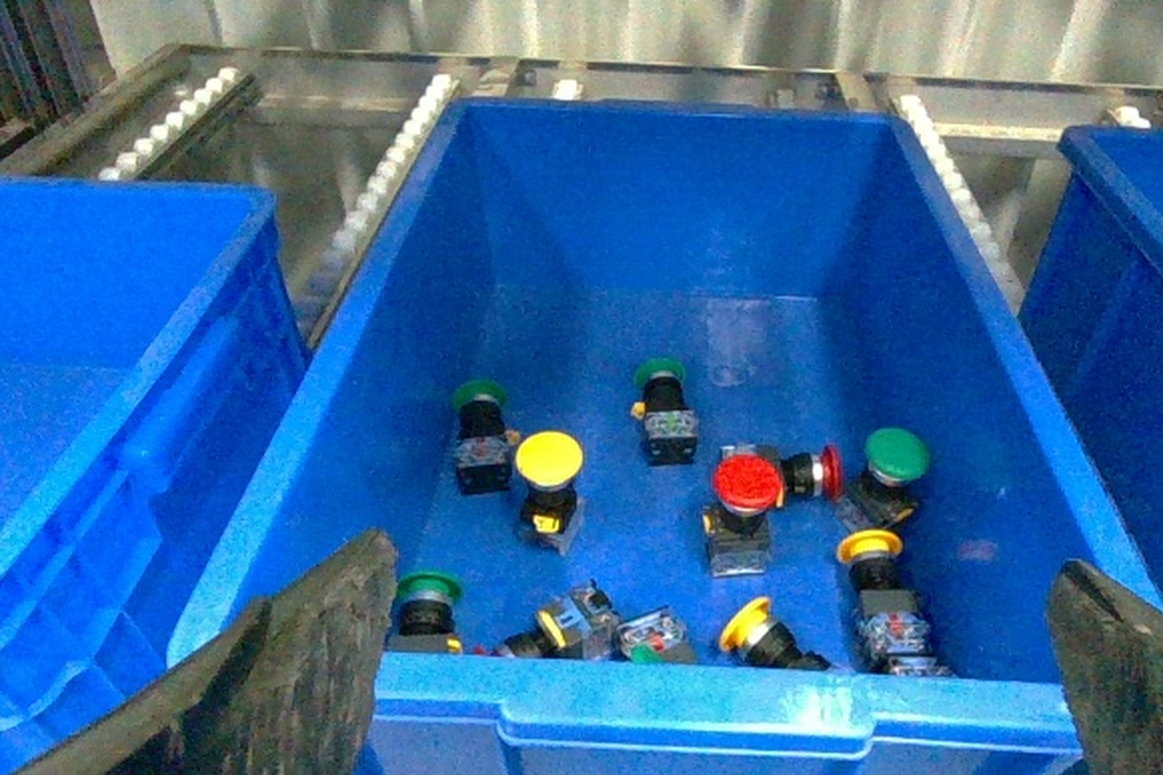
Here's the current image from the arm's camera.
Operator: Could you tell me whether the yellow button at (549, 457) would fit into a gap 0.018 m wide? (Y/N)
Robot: N
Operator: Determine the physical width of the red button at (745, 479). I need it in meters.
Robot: 0.040
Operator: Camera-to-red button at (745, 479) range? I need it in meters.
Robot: 0.467
